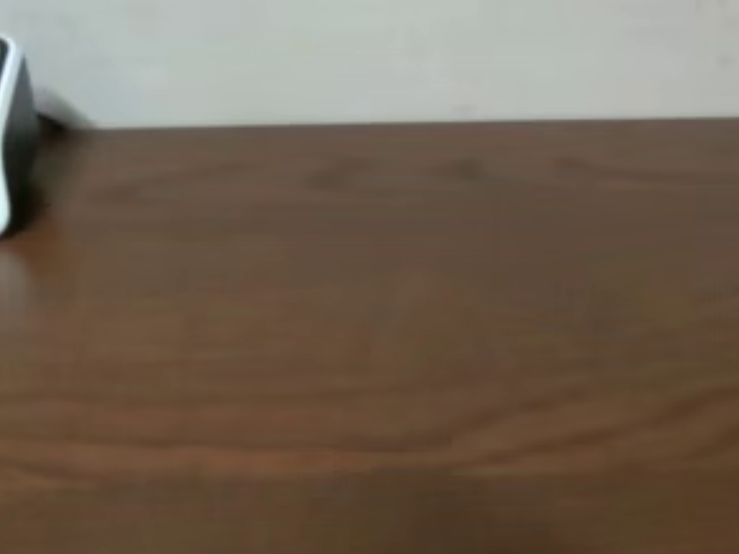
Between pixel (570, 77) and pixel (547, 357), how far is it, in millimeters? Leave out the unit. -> 291
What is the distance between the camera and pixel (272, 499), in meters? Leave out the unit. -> 0.313
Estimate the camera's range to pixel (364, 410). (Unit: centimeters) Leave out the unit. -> 35.5
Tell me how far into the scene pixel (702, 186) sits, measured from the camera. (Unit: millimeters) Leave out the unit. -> 527
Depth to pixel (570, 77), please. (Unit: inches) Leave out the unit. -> 23.7
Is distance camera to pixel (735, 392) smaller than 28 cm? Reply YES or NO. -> NO.
